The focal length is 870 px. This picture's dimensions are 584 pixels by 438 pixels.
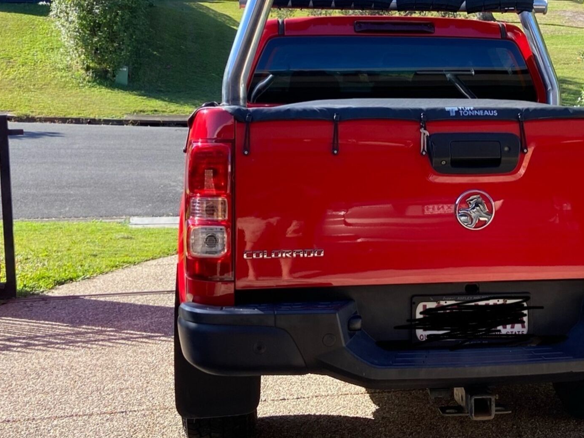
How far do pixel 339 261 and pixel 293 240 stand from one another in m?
0.18

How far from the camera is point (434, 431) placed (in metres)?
4.20

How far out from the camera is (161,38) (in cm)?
2830

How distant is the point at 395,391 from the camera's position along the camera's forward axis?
4.29 metres

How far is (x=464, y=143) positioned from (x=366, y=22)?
1.97 meters

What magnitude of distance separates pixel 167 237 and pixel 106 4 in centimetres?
1649

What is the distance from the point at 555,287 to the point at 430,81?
6.02 feet

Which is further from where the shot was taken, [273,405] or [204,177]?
[273,405]

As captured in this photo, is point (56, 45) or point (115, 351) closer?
point (115, 351)

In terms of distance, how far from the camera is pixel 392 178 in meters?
3.07

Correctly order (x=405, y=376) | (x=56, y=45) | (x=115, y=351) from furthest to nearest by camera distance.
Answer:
(x=56, y=45) > (x=115, y=351) > (x=405, y=376)

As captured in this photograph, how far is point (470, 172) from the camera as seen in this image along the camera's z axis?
3086 mm

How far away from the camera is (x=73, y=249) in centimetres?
852

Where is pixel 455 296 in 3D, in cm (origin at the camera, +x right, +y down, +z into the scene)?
(61, 29, 324)

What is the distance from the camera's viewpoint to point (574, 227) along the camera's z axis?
10.3 feet

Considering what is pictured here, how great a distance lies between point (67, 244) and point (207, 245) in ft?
19.6

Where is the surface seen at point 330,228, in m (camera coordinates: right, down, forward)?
(0.14, 0.03, 3.08)

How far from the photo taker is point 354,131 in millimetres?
3058

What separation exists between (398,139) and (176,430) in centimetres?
201

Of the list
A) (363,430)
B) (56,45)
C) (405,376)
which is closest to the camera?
(405,376)

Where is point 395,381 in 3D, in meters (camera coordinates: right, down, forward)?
(0.36, 0.56, 3.07)

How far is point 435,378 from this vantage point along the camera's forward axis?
305 centimetres

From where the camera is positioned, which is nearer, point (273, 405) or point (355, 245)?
point (355, 245)
